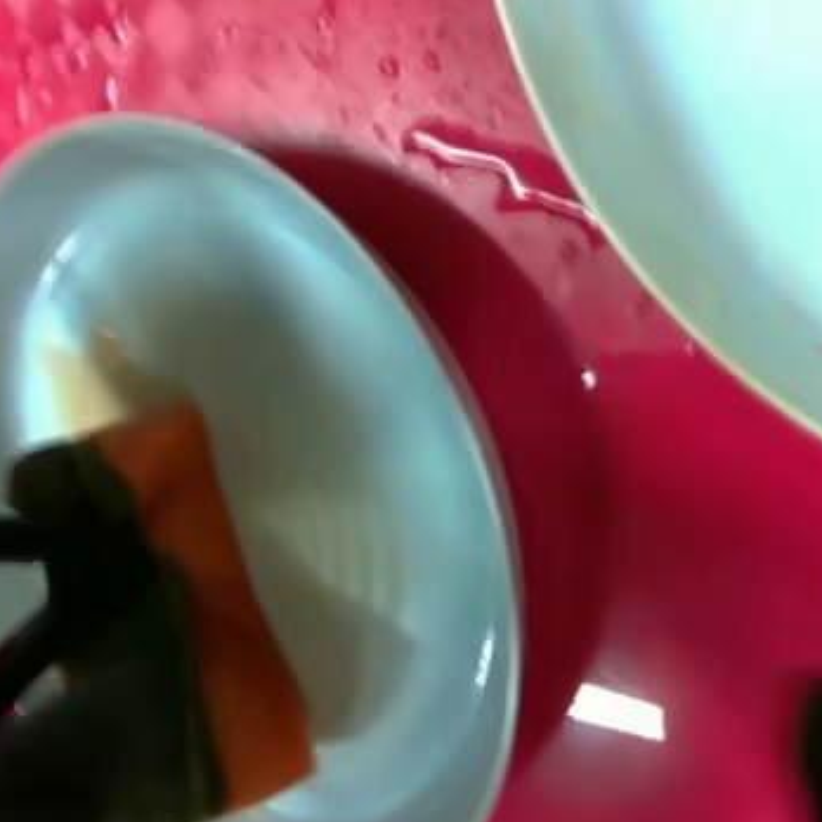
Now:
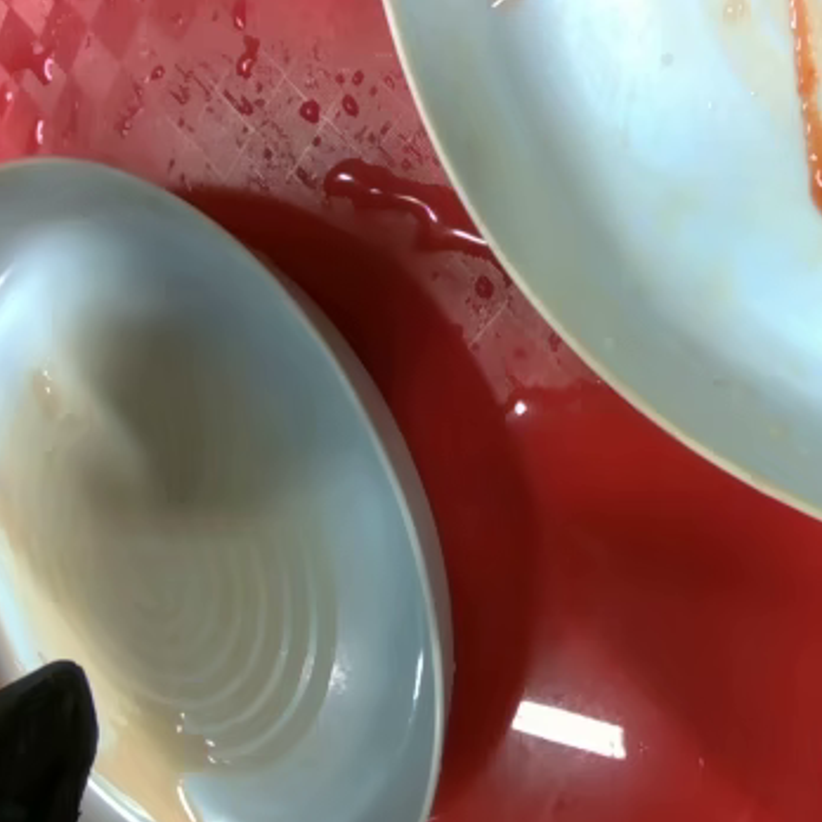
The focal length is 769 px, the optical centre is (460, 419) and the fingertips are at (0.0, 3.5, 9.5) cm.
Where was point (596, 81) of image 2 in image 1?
[701, 26]
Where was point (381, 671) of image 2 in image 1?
[444, 650]
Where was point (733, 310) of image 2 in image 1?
out of view
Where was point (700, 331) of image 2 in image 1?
[802, 295]
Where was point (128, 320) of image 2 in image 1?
[195, 278]
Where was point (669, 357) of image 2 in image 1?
[769, 322]
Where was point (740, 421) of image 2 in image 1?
out of view
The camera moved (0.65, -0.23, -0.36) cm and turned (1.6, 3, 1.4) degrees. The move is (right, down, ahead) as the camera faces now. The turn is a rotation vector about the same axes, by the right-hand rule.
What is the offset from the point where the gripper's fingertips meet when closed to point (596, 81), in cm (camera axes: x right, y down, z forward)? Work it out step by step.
Match in image 1: (701, 26)
Lens distortion: small
Without the rotation = (701, 26) rotated by (-1.6, -3, -1.4) degrees = (645, 53)
Disparity in x = 645 − 596 = 49 px
Pixels from centre = 645 − 460 = 185 px
Depth = (focal length × move right − pixels from centre × move ahead) ÷ disparity = (769 × 0.65 − 185 × (-0.36)) ÷ 49 = (499.85 − (-66.6)) ÷ 49 = 566.45 ÷ 49 = 11.6 cm
Right of the camera = (x − centre x) × depth ÷ focal length = (596 − 460) × 11.6 ÷ 769 = 2.1 cm
Down from the camera = (y − centre y) × depth ÷ focal length = (81 − 419) × 11.6 ÷ 769 = -5.1 cm
Offset = (right, down, depth) − fingertips = (2.1, -5.1, 11.6) − (0.0, 3.5, 9.5) = (2.1, -8.6, 2.1) cm
If I closed now, would that point be between the fingertips? no
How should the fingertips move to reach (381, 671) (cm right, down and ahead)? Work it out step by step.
Match in image 1: (444, 650)
Lens distortion: small
Without the rotation = (444, 650) rotated by (-1.6, -3, -1.4) degrees = (409, 675)
Disparity in x = 409 − 381 = 28 px
Pixels from centre = 409 − 460 = -51 px
Depth = (focal length × move right − pixels from centre × move ahead) ÷ disparity = (769 × 0.65 − (-51) × (-0.36)) ÷ 28 = (499.85 − 18.36) ÷ 28 = 481.49 ÷ 28 = 17.2 cm
Right of the camera = (x − centre x) × depth ÷ focal length = (381 − 460) × 17.2 ÷ 769 = -1.8 cm
Down from the camera = (y − centre y) × depth ÷ focal length = (671 − 419) × 17.2 ÷ 769 = 5.6 cm
Offset = (right, down, depth) − fingertips = (-1.8, 5.6, 17.2) − (0.0, 3.5, 9.5) = (-1.8, 2.1, 7.7) cm
If I closed now, would that point be between the fingertips? no
